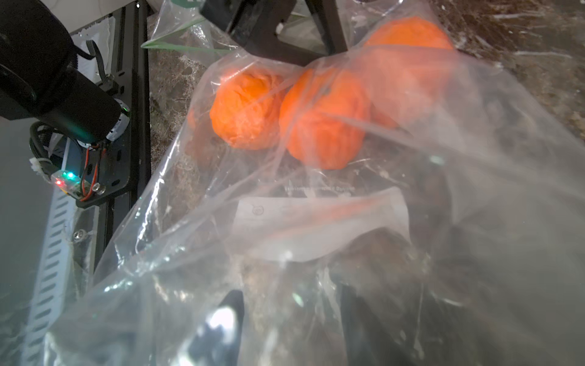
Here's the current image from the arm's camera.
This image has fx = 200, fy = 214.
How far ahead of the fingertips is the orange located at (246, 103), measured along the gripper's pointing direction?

0.118 meters

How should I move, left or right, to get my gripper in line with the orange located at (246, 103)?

left

